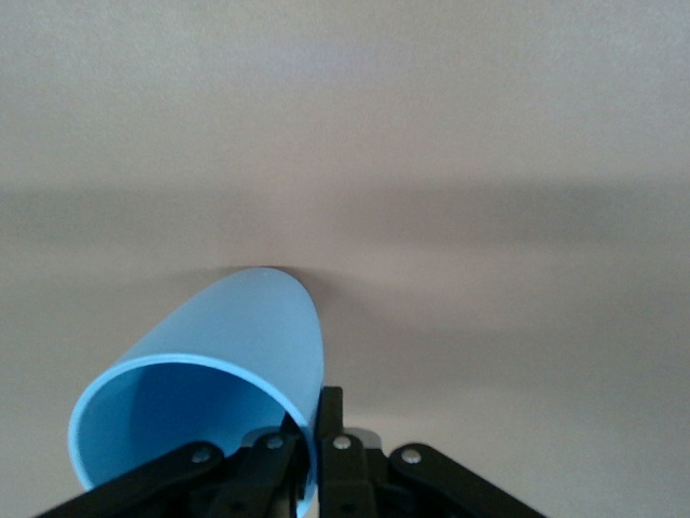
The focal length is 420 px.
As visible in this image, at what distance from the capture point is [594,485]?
25.9 cm

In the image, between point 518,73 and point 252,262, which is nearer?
point 518,73

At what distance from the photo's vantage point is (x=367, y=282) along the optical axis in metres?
0.220

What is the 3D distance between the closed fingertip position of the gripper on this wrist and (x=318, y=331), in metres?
0.035

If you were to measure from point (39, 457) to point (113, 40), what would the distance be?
0.263m

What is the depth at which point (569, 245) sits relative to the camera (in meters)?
0.208

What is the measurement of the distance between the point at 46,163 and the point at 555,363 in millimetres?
288

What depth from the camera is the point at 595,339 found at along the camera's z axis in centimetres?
22.5

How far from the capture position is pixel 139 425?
0.488 feet

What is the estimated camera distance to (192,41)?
185 millimetres

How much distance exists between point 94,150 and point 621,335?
289 millimetres

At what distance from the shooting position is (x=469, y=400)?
9.54 inches

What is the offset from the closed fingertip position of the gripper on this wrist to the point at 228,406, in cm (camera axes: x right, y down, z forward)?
(-4.1, 0.4, 1.7)

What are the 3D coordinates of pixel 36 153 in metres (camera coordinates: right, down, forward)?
(-0.155, -0.053, 0.205)

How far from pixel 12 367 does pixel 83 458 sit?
174 mm

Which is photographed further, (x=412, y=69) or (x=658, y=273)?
(x=658, y=273)

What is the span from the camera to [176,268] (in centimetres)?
22.2

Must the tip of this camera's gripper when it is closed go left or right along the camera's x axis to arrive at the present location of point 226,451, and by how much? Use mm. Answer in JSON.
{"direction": "left", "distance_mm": 36}

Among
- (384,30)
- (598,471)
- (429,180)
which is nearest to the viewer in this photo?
(384,30)

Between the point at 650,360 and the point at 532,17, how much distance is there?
7.46 inches

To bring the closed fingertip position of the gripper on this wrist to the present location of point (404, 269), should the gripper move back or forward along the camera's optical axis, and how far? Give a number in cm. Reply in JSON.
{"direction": "forward", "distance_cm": 5.3}

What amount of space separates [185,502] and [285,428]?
3.3 centimetres

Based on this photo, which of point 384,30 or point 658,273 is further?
point 658,273

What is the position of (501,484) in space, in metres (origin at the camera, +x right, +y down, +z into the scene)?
(0.098, 0.141, 0.262)

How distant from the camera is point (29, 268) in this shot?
0.742ft

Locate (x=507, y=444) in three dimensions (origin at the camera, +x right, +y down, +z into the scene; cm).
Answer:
(9.7, 11.1, 25.2)

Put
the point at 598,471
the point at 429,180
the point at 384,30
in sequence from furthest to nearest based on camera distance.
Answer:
the point at 598,471, the point at 429,180, the point at 384,30
